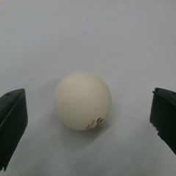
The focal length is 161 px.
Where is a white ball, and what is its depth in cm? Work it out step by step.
Location: (82, 100)
Edges: (82, 72), (82, 130)
Span in the image = 130 − 72 = 58 px
True span ≈ 3.8 cm
Distance = focal length × true span / span in the image = 161 × 3.8 / 58 = 10.5 cm
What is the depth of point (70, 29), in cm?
18.5
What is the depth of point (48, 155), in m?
0.11
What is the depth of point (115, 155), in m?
0.11
